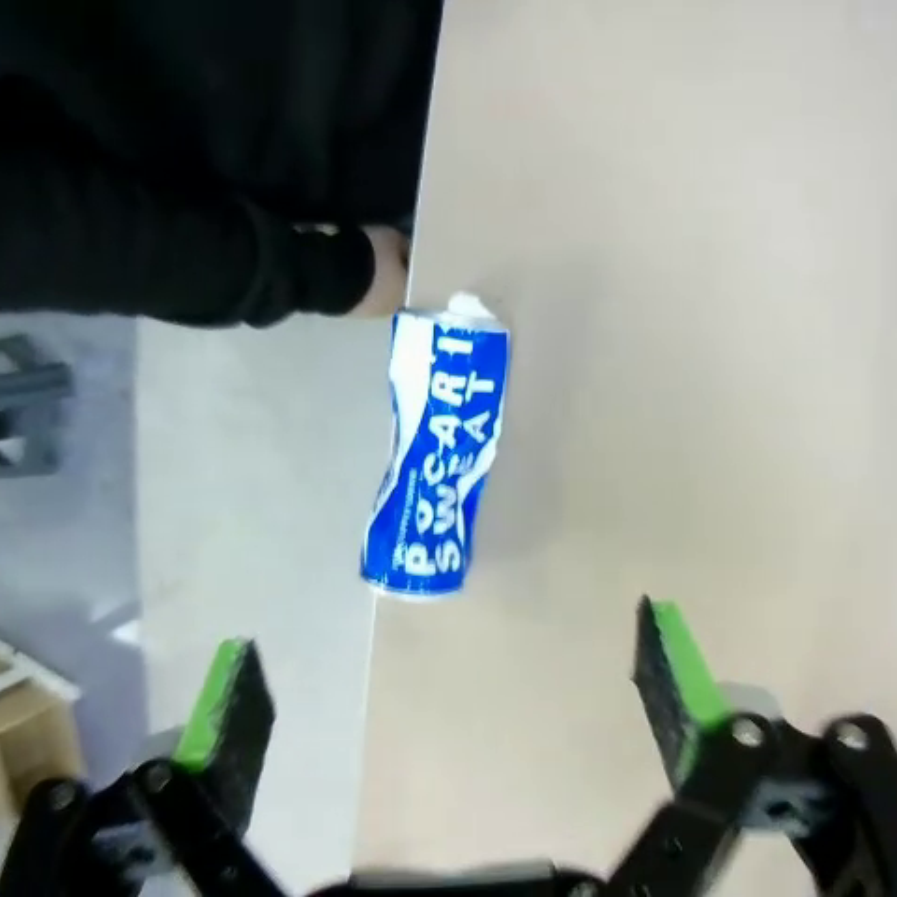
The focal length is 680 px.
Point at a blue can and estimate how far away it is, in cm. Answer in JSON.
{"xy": [447, 369], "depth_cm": 27.7}
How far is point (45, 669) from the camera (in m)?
1.921
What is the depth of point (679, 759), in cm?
10.4
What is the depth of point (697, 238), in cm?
27.0
